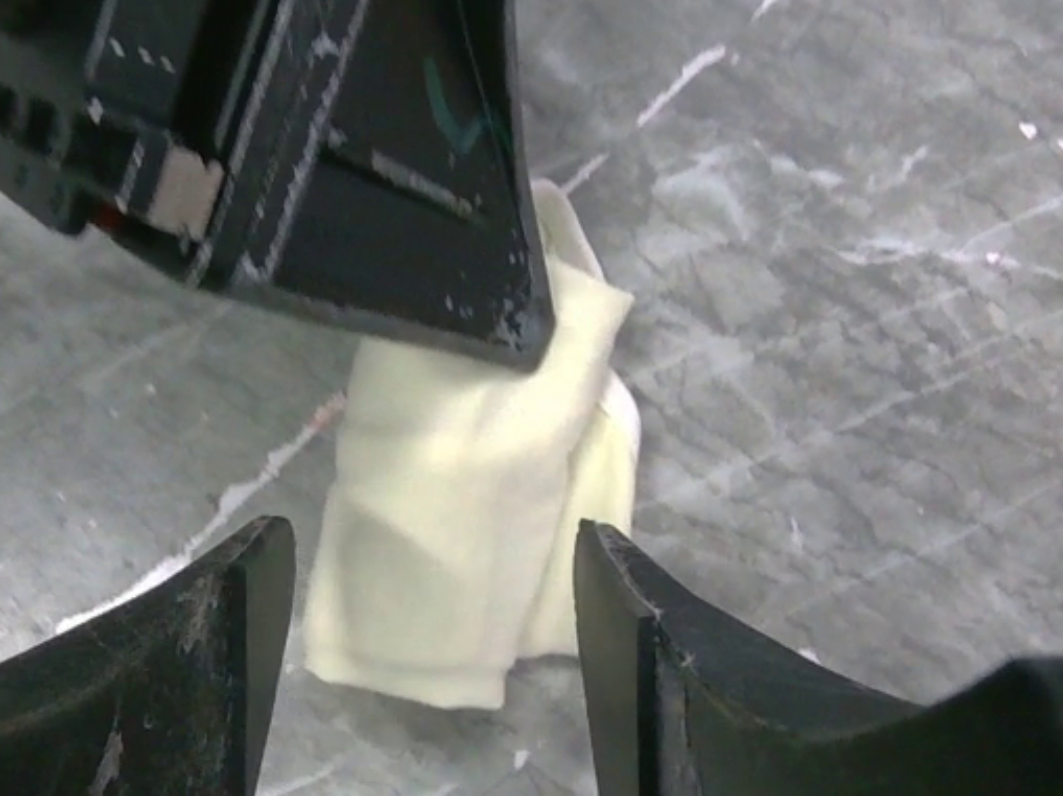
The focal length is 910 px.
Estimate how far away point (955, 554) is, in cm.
21.2
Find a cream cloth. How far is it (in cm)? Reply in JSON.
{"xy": [487, 454], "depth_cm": 18.1}
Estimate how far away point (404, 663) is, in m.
0.19
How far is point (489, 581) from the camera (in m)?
0.18
